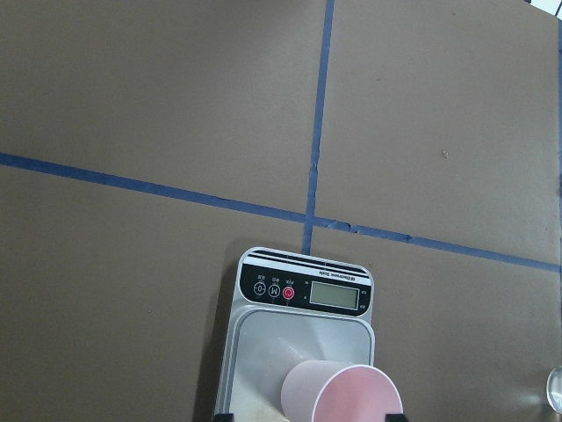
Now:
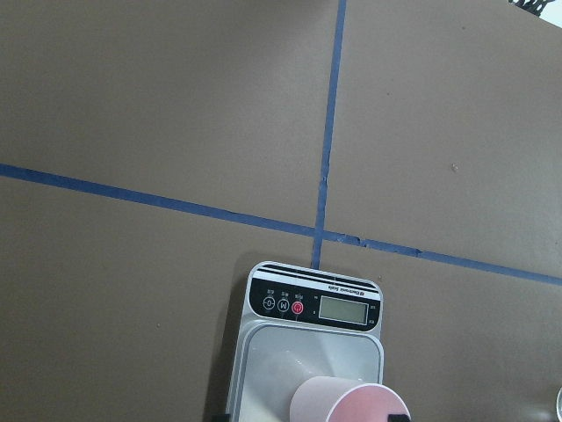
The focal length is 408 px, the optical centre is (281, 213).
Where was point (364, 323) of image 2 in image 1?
[355, 308]
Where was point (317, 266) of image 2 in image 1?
[308, 252]
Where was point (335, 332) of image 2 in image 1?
[327, 317]
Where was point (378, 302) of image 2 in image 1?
[369, 288]
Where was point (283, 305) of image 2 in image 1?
[273, 290]
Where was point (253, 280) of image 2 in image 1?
[243, 265]
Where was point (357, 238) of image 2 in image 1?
[348, 224]
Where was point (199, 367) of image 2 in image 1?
[191, 353]
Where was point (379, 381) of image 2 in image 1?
[370, 364]
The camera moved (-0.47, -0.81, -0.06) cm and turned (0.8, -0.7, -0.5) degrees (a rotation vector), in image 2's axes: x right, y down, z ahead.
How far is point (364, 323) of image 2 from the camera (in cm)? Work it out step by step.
In image 1: (355, 308)
Lens distortion: small
With the camera's turn undone = (355, 308) rotated by (-0.8, 0.7, 0.5) degrees = (360, 315)
Shift in y = 315 - 323 = -8 px, too small to triangulate
Depth ≈ 41.7 cm
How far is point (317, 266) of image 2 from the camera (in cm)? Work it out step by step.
In image 1: (308, 252)
Lens distortion: small
With the camera's turn undone = (308, 252) rotated by (-0.8, 0.7, 0.5) degrees = (313, 258)
Shift in y = 258 - 266 = -8 px, too small to triangulate
Depth ≈ 43.0 cm
